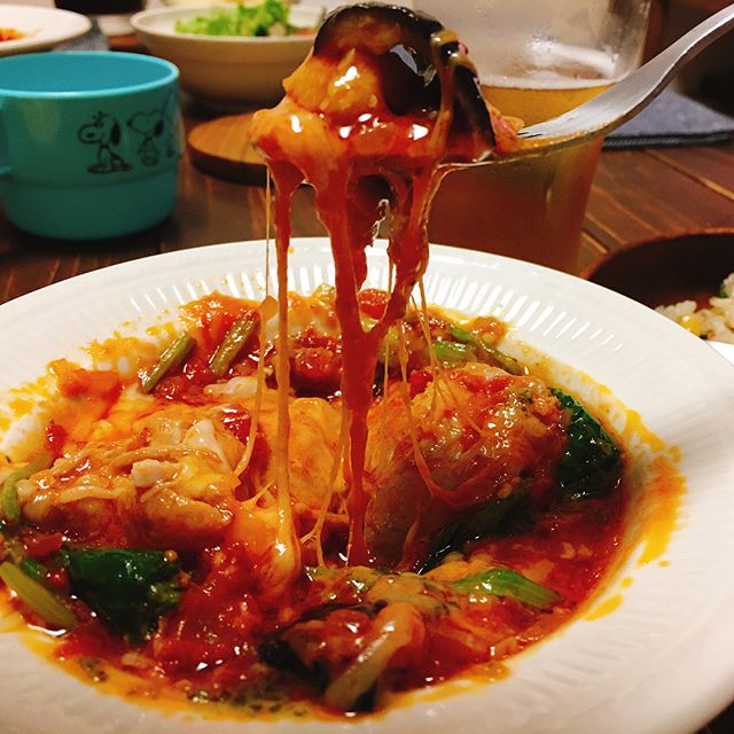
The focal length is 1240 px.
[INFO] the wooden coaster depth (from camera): 64.2 centimetres
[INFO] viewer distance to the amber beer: 47.0 centimetres
